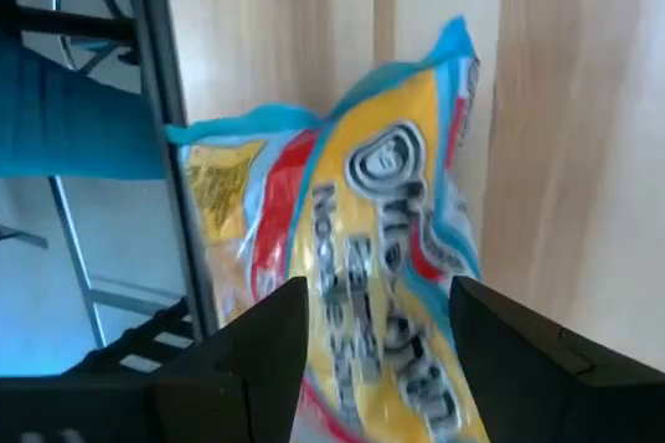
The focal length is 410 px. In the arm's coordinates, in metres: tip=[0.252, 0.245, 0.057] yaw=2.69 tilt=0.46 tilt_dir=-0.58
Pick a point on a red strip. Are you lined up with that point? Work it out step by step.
Red strip: at (284, 178)
Going straight down, the gripper lands at: (381, 295)
Offset right in the picture ≈ -0.035 m
Offset up in the picture ≈ 0.027 m
Picture right, in the arm's axes = (cos(yaw), sin(yaw)) = (cos(2.69), sin(2.69)) = (-0.900, 0.436)
Picture up, in the arm's axes = (-sin(yaw), cos(yaw)) = (-0.436, -0.900)
Move = offset right × picture right + offset up × picture up = -0.035 × (-0.900, 0.436) + 0.027 × (-0.436, -0.900) = (0.020, -0.040) m
New position = tip + move = (0.252, 0.245) + (0.020, -0.040) = (0.272, 0.205) m
Length of the move = √(0.020² + (-0.040)²) = 0.045 m
Lined up (within 0.02 m)? 0.045 ≥ 0.02, so no
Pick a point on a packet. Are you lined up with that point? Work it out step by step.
Packet: at (329, 197)
Going straight down, the gripper lands at: (381, 295)
Offset right in the picture ≈ -0.018 m
Offset up in the picture ≈ 0.023 m
Picture right, in the arm's axes = (cos(yaw), sin(yaw)) = (cos(2.69), sin(2.69)) = (-0.900, 0.436)
Picture up, in the arm's axes = (-sin(yaw), cos(yaw)) = (-0.436, -0.900)
Move = offset right × picture right + offset up × picture up = -0.018 × (-0.900, 0.436) + 0.023 × (-0.436, -0.900) = (0.006, -0.029) m
New position = tip + move = (0.252, 0.245) + (0.006, -0.029) = (0.258, 0.216) m
Length of the move = √(0.006² + (-0.029)²) = 0.030 m
Lined up (within 0.02 m)? 0.030 ≥ 0.02, so no
